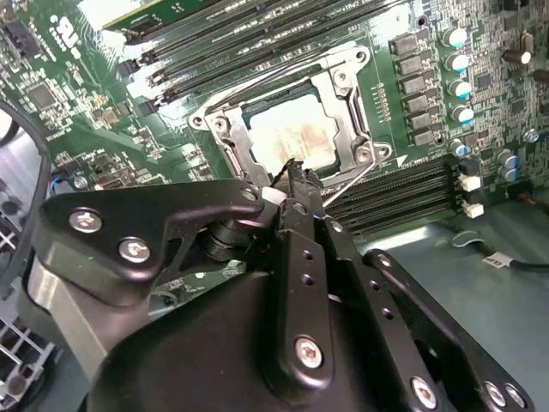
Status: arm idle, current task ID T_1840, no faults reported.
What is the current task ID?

T_1840

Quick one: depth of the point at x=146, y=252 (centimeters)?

approximately 7.0 centimetres

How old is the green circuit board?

Can't tell from the photo.

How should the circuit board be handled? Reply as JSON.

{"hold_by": "edges", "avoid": "touching contacts or components", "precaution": "ground against static"}

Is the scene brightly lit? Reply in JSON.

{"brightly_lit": true}

